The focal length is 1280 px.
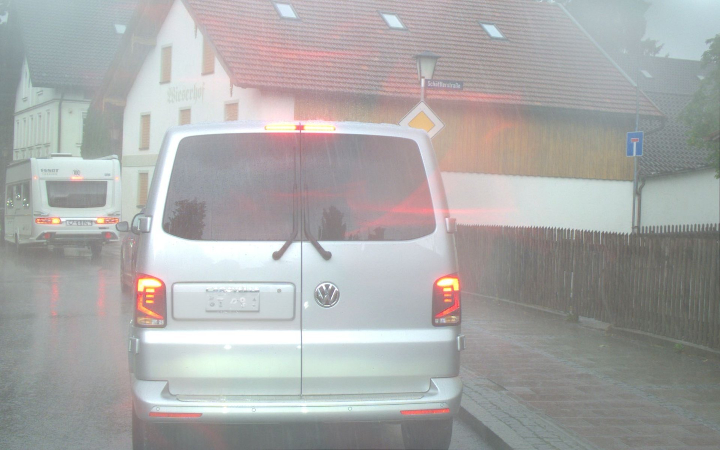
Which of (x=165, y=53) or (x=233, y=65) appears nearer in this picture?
(x=233, y=65)

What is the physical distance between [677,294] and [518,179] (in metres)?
28.8

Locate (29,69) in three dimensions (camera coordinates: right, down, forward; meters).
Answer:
(-18.48, -8.48, 72.45)

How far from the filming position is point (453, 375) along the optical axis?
22.0 feet

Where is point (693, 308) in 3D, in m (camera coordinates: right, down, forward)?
(3.16, 0.82, 12.08)

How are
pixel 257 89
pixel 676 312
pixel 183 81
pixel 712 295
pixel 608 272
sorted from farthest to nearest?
pixel 183 81 > pixel 257 89 > pixel 608 272 > pixel 676 312 > pixel 712 295

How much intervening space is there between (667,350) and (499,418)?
20.8ft

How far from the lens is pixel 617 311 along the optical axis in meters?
14.1

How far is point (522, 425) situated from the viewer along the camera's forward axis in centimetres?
665

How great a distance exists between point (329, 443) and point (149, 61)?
4157 centimetres

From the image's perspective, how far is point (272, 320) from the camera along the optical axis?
21.8ft

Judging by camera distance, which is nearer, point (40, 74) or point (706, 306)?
point (706, 306)

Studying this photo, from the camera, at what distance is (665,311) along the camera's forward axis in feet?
42.1

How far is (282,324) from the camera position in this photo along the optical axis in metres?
6.66

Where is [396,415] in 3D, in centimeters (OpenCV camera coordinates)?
(20, 101, 667)

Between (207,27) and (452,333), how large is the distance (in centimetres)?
3458

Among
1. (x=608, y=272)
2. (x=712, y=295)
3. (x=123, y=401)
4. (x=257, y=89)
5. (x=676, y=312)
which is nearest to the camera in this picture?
(x=123, y=401)

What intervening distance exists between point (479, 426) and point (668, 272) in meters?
6.63

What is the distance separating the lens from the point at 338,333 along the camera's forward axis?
22.0 feet

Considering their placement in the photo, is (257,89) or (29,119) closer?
(257,89)

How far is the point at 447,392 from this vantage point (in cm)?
669

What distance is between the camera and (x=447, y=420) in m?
6.67

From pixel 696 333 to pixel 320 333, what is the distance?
6.38 meters
